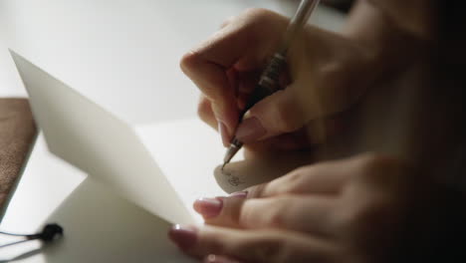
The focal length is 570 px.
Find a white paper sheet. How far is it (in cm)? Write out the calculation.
Position in the image: (98, 143)
Endpoints: (12, 56), (193, 221)
Apparent size = √((193 − 12)² + (221 − 56)²) = 245 px
Actual size ≈ 12.0 cm
Depth = focal length × actual size ÷ apparent size = 570 × 12.0 ÷ 245 = 27.9 cm
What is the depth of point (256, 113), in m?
0.309
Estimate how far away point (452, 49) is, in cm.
23.7
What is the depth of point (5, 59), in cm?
35.9
